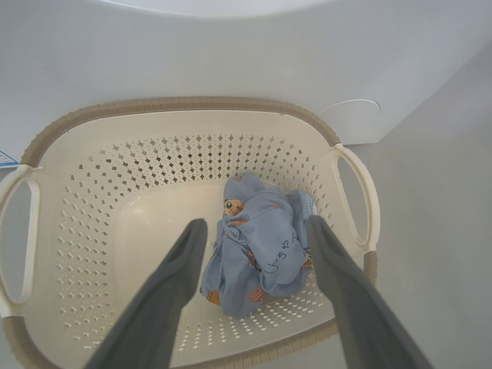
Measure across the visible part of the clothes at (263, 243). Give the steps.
Real span ≈ 14.6 cm
Edges: (246, 315), (278, 187)
Span in the image = √((278 - 246)² + (315 - 187)²) = 132 px
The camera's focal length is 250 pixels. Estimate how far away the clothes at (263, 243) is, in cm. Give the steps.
Distance from the camera = focal length · real span / span in the image = 250 · 14.6 / 132 = 27.7 cm
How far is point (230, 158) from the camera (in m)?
0.346
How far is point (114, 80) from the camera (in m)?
0.221
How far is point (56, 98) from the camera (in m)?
0.225
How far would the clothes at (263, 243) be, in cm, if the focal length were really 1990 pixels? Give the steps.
Distance from the camera = focal length · real span / span in the image = 1990 · 14.6 / 132 = 220.1 cm
